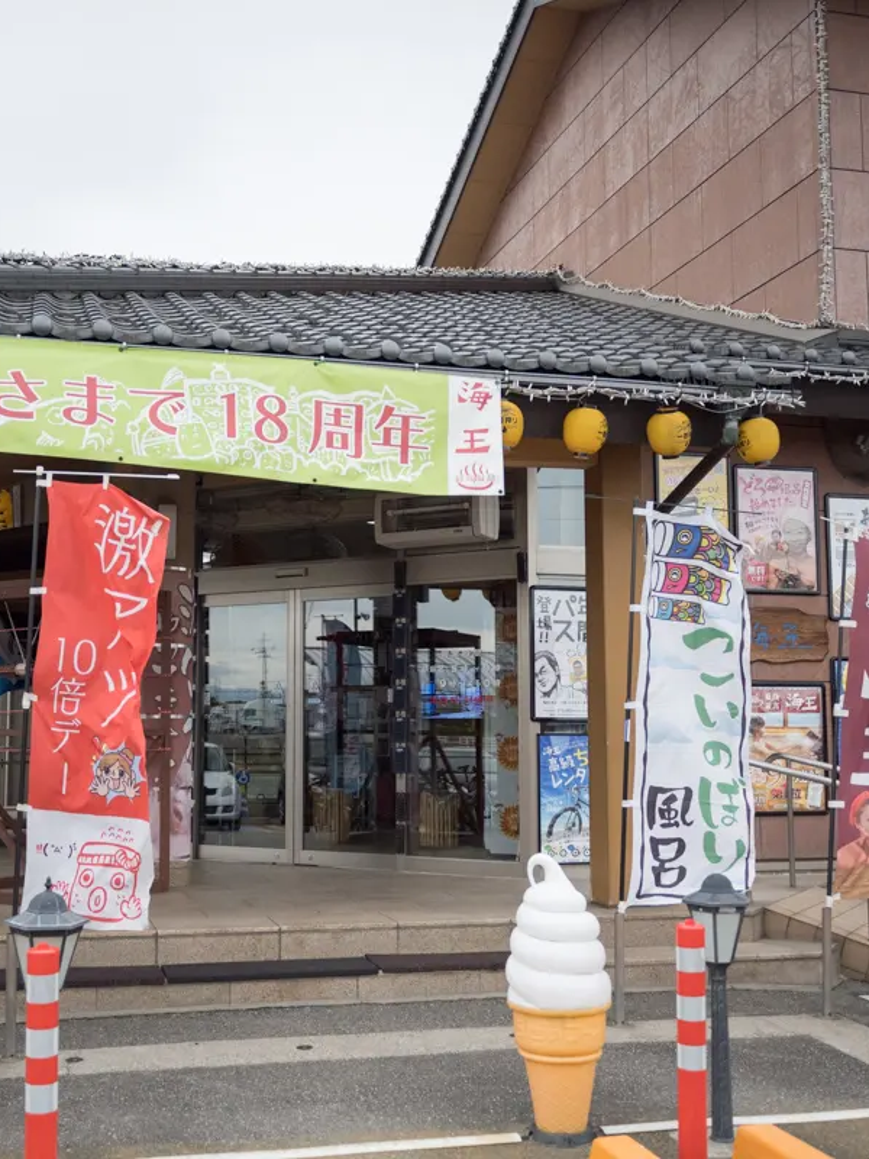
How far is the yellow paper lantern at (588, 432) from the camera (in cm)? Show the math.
Edges: (585, 406), (585, 459)
True size ~ 32.4 cm
Apparent size = 459 - 406 = 53 px
Focal length ~ 1260 px
Depth = focal length * true size / apparent size = 1260 * 32.4 / 53 = 770.3 cm
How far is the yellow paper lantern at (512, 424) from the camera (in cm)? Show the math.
Edges: (507, 398), (512, 449)
True size ~ 30.6 cm
Apparent size = sqrt((512 - 507)**2 + (449 - 398)**2) = 51 px
Depth = focal length * true size / apparent size = 1260 * 30.6 / 51 = 756.0 cm
